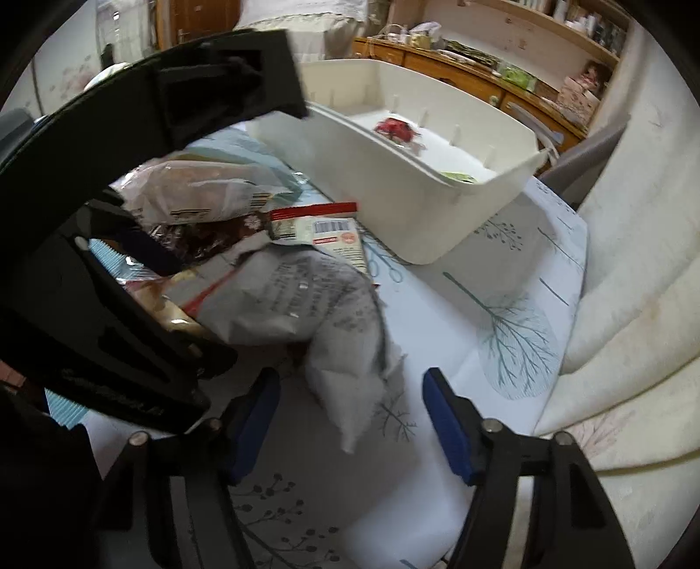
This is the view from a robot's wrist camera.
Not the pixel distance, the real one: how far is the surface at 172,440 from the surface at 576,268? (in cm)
38.5 cm
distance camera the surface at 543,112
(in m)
0.593 m
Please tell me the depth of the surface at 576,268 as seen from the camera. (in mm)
237 mm
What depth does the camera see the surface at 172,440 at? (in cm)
6.9 cm
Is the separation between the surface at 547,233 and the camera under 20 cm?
no
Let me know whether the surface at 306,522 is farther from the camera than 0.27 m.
no
